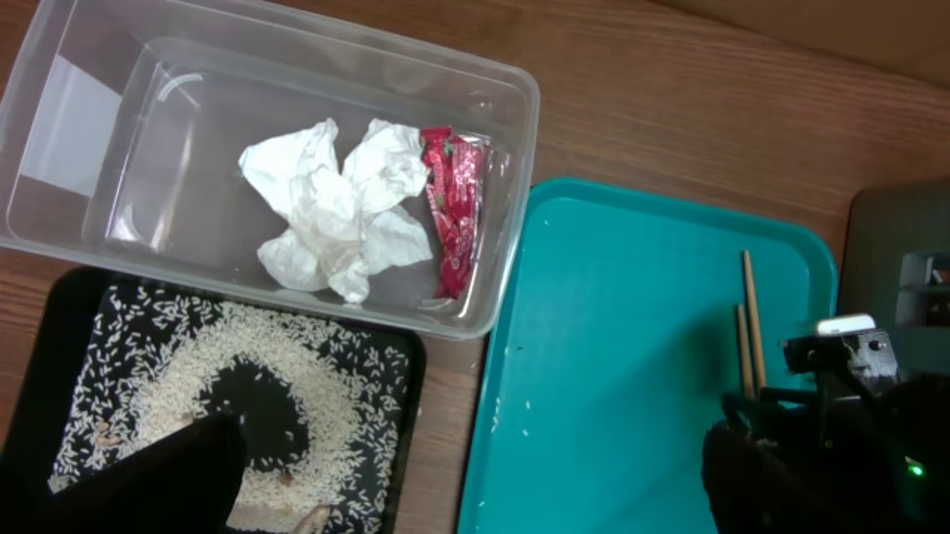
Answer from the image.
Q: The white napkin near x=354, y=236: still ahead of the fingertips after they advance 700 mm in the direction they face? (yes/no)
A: no
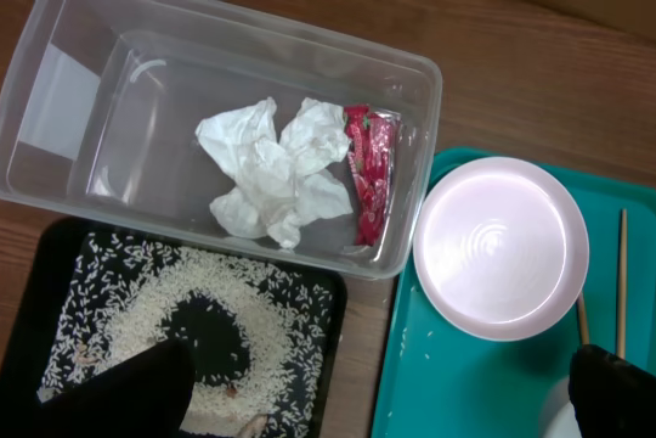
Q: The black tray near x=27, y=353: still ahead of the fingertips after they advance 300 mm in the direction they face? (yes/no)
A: no
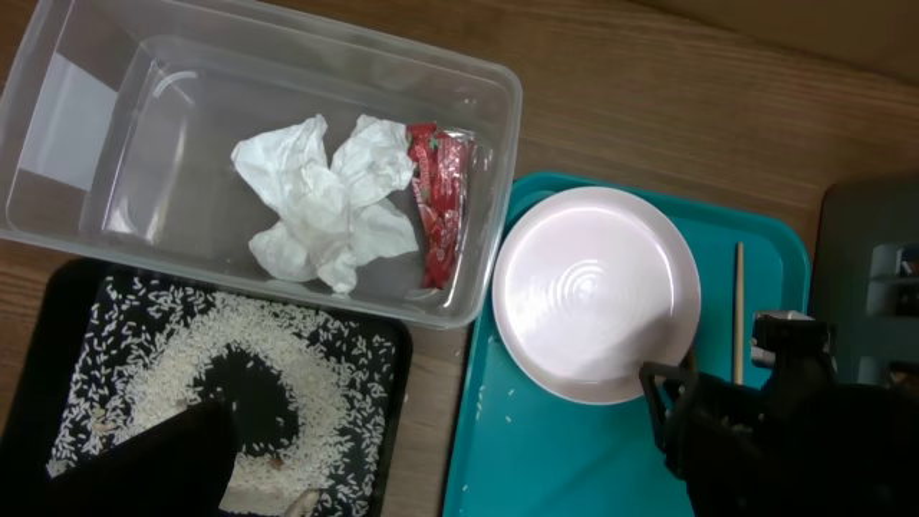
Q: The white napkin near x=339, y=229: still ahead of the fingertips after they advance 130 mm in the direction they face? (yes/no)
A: yes
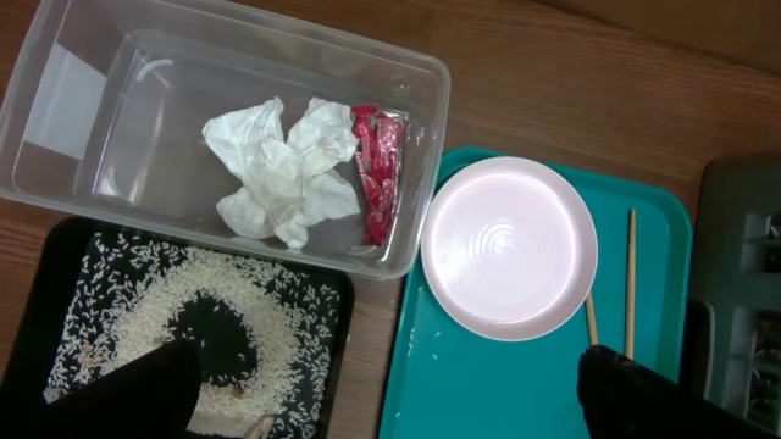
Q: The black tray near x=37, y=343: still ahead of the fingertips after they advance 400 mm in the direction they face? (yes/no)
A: no
